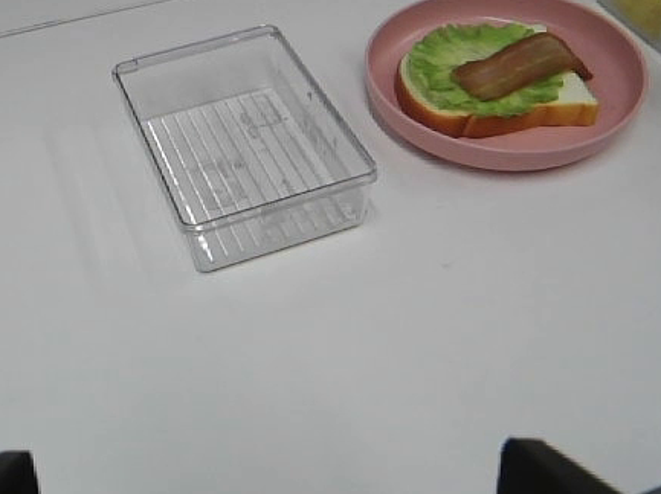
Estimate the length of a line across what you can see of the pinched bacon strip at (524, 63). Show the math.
Actual span: about 9.1 cm
Edge pixels: (455, 79), (572, 53)
Span in the image = sqrt((572 - 455)^2 + (79 - 53)^2) = 120 px
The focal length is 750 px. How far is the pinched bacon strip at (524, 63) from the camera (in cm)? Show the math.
Distance = focal length * actual span / span in the image = 750 * 9.1 / 120 = 56.9 cm
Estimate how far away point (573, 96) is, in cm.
55.8
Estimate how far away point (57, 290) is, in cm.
49.0
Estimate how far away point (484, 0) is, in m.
0.643
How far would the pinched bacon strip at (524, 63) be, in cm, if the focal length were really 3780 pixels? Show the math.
Distance = focal length * actual span / span in the image = 3780 * 9.1 / 120 = 286.6 cm
